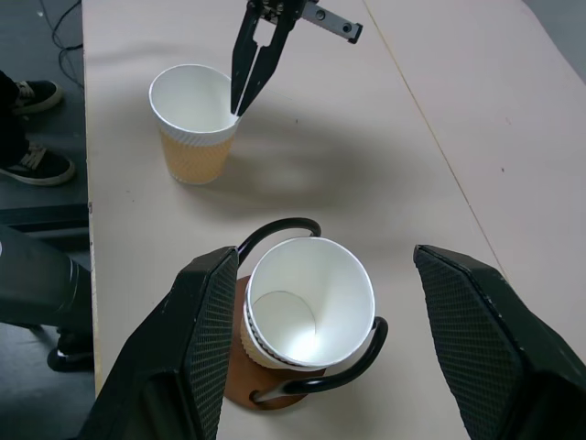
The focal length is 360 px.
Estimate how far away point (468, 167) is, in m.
0.458
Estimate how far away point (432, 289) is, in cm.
9.2
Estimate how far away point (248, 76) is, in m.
0.265
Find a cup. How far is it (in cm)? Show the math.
Position in the image: (189, 93)
Endpoints: (184, 64), (209, 181)
Size in the image = √((209 − 184)² + (181 − 64)²) = 120 px
Actual size ≈ 10.3 cm
Distance = focal length × actual size ÷ size in the image = 360 × 10.3 ÷ 120 = 30.9 cm
